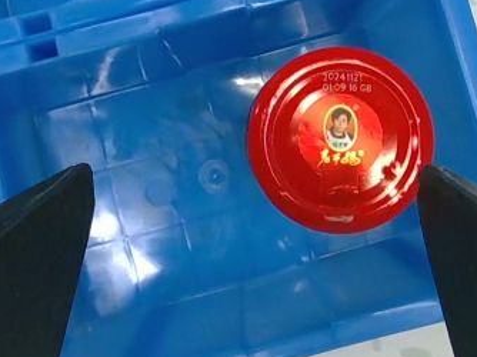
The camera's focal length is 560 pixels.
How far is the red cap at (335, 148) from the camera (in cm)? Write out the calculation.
Real size ≈ 6.5 cm
Edge pixels: (302, 225), (376, 54)
Size in pixels = √((376 - 302)² + (225 - 54)²) = 186 px
Depth = focal length · real size / size in pixels = 560 · 6.5 / 186 = 19.6 cm
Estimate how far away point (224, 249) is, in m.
0.326
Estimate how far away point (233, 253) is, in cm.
32.6
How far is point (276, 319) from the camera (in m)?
0.244
